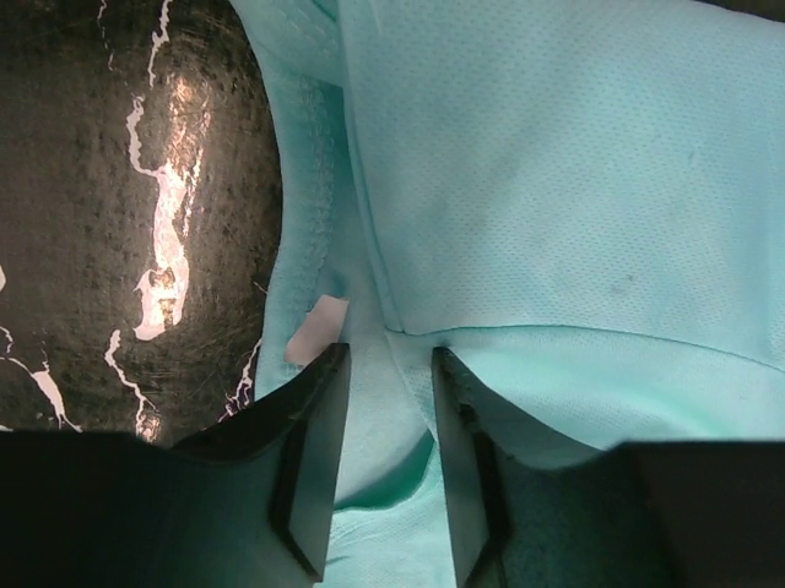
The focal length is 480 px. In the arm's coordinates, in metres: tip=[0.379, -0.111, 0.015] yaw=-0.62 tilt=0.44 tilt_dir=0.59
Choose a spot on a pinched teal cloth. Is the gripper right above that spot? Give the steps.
Pinched teal cloth: pixel (535, 186)
Spot straight below the gripper: (388, 360)
Offset right in the image ≈ 0.037 m
Offset up in the image ≈ 0.056 m
Image right, in the arm's axes = (cos(yaw), sin(yaw)) = (cos(-0.62), sin(-0.62)) = (0.814, -0.581)
Image up, in the arm's axes = (-sin(yaw), cos(yaw)) = (0.581, 0.814)
Move = offset right * image right + offset up * image up = 0.037 * (0.814, -0.581) + 0.056 * (0.581, 0.814) = (0.063, 0.024) m
New position = tip + move = (0.379, -0.111) + (0.063, 0.024) = (0.442, -0.087) m
Distance to move = sqrt(0.063^2 + 0.024^2) = 0.067 m
Lined up (within 0.02 m)? 0.067 >= 0.02, so no
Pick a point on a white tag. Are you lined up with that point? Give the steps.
White tag: pixel (323, 324)
Spot straight below the gripper: (388, 360)
Offset right in the image ≈ -0.019 m
Offset up in the image ≈ 0.012 m
Image right, in the arm's axes = (cos(yaw), sin(yaw)) = (cos(-0.62), sin(-0.62)) = (0.814, -0.581)
Image up, in the arm's axes = (-sin(yaw), cos(yaw)) = (0.581, 0.814)
Move = offset right * image right + offset up * image up = -0.019 * (0.814, -0.581) + 0.012 * (0.581, 0.814) = (-0.008, 0.021) m
New position = tip + move = (0.379, -0.111) + (-0.008, 0.021) = (0.371, -0.090) m
Distance to move = sqrt((-0.008)^2 + 0.021^2) = 0.022 m
Lined up (within 0.02 m)? 0.022 >= 0.02, so no
